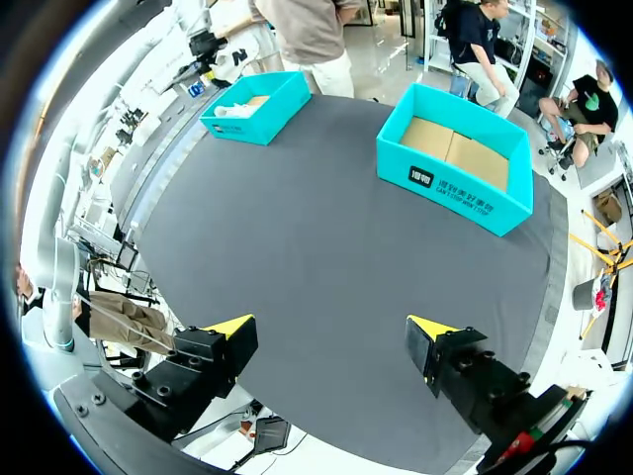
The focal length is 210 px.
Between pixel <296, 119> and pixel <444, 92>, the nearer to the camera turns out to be pixel <444, 92>.
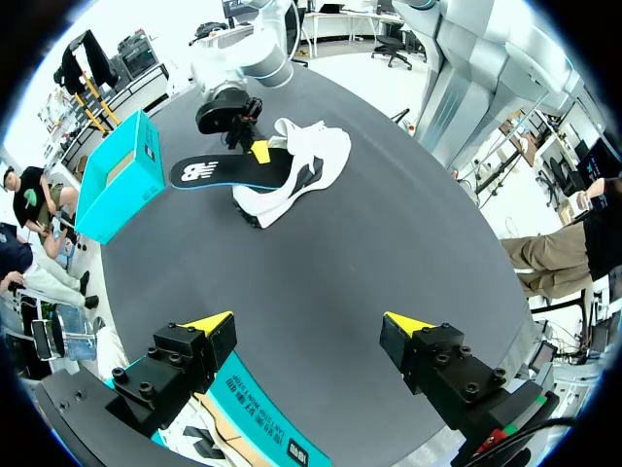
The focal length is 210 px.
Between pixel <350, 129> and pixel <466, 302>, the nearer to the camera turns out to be pixel <466, 302>.
